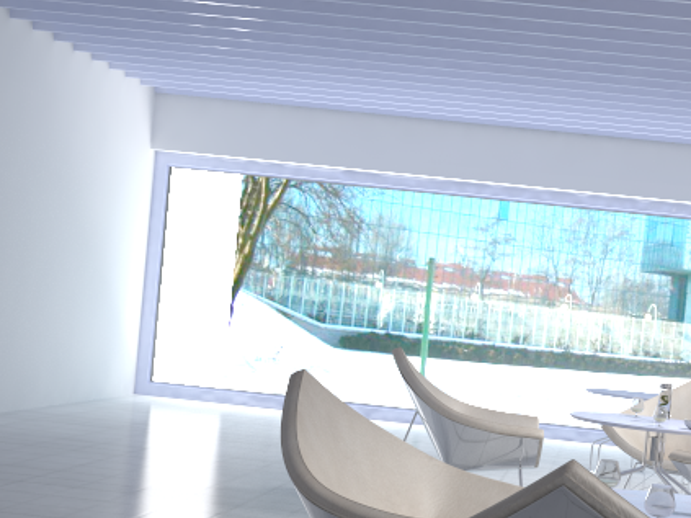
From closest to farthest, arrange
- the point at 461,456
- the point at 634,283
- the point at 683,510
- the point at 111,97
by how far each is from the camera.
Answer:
the point at 683,510 < the point at 461,456 < the point at 111,97 < the point at 634,283

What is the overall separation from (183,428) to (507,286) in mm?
4536

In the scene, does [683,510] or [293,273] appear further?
[293,273]

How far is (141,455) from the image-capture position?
803cm

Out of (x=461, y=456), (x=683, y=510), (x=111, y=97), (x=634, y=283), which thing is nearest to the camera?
(x=683, y=510)

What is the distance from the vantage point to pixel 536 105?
1050 cm

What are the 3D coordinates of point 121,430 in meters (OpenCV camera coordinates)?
(-1.38, 1.08, 9.22)

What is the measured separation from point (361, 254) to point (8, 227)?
4.61 meters

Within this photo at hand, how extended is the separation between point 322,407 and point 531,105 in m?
6.88

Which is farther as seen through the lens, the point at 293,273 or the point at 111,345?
the point at 293,273

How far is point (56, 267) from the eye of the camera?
10.4 m

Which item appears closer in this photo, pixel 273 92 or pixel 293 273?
pixel 273 92

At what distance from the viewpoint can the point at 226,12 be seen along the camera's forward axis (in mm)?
8397

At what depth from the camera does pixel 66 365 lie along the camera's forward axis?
35.1ft

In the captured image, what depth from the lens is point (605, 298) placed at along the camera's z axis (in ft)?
43.2

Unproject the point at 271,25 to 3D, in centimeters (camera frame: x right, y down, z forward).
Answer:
(-41, -134, 871)

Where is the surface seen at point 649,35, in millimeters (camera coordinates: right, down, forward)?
(1595, -1176, 7613)

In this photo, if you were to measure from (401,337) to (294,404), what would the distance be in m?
9.70

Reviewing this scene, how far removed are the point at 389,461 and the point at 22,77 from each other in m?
6.20

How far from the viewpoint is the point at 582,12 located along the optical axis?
24.1ft

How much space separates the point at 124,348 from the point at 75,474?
4922mm

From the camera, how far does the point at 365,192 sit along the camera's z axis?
13.6 metres

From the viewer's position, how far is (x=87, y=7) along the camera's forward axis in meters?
8.92
